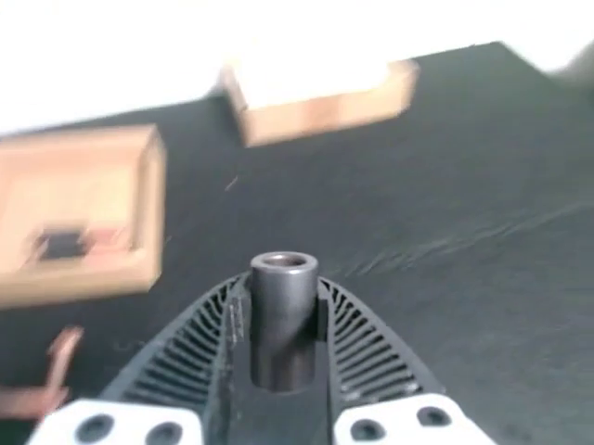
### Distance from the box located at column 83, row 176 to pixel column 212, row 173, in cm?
12.6 centimetres

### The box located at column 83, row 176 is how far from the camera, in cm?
42.4 centimetres

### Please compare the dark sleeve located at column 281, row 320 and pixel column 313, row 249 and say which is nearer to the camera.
the dark sleeve located at column 281, row 320

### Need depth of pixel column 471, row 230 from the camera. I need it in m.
0.385 metres

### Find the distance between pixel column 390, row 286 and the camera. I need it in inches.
13.8 inches

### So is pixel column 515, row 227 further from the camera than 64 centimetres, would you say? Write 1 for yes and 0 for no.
0

